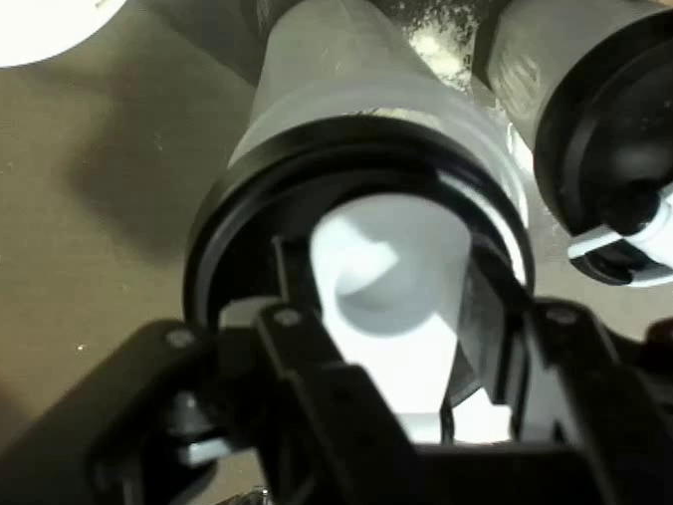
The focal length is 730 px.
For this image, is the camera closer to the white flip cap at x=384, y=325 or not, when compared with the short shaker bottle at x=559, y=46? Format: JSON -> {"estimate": true}
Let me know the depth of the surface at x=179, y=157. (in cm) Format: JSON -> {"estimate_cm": 39.7}
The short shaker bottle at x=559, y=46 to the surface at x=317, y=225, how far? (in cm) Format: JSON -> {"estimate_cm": 16.7}
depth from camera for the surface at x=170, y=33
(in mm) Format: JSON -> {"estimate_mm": 362}
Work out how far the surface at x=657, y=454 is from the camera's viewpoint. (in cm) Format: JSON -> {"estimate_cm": 9.3}
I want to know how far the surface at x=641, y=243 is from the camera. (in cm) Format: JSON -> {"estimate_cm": 25.0}
